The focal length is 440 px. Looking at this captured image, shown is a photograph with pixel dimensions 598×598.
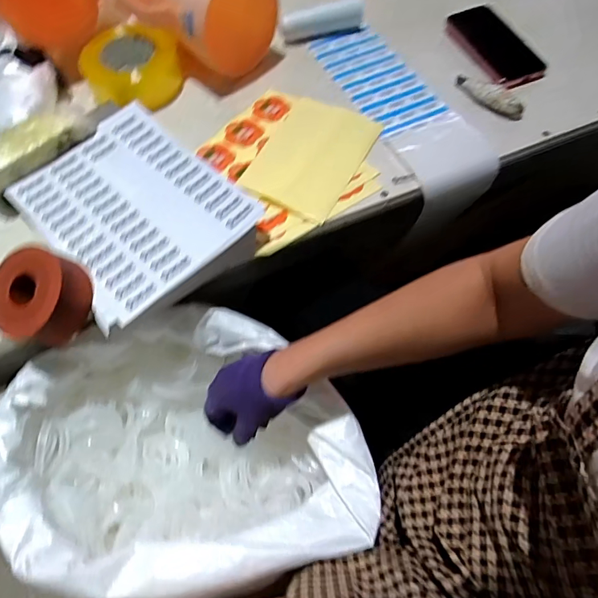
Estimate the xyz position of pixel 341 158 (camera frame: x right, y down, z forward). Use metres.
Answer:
(0.060, -0.201, 0.660)

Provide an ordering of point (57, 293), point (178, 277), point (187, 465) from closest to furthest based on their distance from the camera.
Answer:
point (57, 293)
point (178, 277)
point (187, 465)

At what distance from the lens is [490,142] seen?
0.610 m

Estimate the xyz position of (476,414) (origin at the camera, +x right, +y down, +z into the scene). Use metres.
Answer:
(0.181, 0.119, 0.457)

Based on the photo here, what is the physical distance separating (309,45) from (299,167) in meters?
0.217

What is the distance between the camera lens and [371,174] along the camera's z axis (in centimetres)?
59.4

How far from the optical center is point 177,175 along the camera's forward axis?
54.8 cm

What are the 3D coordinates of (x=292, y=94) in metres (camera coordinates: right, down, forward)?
(-0.011, -0.289, 0.652)

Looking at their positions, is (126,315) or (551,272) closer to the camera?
(551,272)

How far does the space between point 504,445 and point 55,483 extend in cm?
47.3

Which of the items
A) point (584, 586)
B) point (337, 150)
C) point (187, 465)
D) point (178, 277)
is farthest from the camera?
point (337, 150)

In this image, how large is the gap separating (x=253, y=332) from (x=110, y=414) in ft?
0.670

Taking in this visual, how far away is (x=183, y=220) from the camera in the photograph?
1.691ft

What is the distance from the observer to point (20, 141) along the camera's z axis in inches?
21.41

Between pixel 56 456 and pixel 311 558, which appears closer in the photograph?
pixel 311 558

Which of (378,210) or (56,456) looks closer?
(56,456)

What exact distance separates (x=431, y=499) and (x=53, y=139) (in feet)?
2.019

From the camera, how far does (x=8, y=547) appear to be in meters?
0.401

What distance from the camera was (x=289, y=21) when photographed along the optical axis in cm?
70.6

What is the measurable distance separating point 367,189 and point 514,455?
0.351 metres

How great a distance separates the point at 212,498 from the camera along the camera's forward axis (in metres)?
0.524

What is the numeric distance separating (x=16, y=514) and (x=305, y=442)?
1.038 ft

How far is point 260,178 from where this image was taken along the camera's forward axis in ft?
2.186
